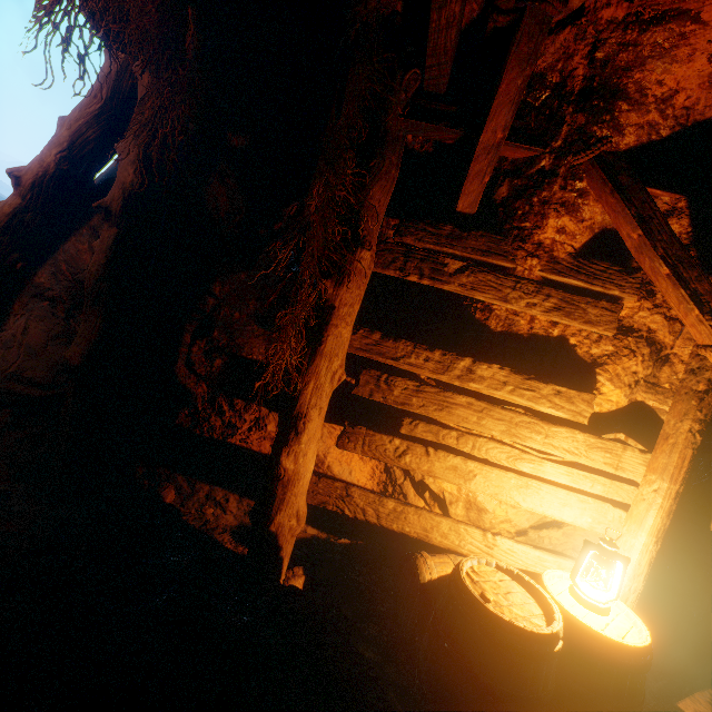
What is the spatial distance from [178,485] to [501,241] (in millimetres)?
3755

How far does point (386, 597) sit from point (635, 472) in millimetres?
2347

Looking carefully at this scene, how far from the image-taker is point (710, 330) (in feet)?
7.39

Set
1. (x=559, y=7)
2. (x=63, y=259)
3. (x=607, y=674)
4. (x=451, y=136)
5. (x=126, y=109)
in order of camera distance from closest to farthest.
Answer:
1. (x=559, y=7)
2. (x=607, y=674)
3. (x=451, y=136)
4. (x=126, y=109)
5. (x=63, y=259)

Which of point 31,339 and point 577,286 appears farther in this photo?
point 31,339

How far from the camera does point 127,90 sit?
312 centimetres

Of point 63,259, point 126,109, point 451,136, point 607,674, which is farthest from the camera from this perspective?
point 63,259

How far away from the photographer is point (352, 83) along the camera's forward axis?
2.39m

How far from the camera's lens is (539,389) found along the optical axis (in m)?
2.79

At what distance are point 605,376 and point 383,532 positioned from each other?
8.18ft

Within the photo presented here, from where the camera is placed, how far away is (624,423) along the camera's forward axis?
3.00 m

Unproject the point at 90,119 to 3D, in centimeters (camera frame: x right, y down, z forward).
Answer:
(-232, -206, 311)

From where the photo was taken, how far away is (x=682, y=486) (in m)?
2.47

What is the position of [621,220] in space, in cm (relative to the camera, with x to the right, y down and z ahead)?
(175, -89, 234)

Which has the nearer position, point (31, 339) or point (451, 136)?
point (451, 136)

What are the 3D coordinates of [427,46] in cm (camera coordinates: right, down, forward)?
(44, -188, 216)

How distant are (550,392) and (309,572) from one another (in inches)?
104

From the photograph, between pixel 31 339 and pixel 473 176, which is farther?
pixel 31 339

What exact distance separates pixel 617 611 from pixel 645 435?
1.38 metres

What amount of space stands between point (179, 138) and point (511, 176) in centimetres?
235

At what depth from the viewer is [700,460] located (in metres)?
2.83

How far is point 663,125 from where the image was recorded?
7.12ft

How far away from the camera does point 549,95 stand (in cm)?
230
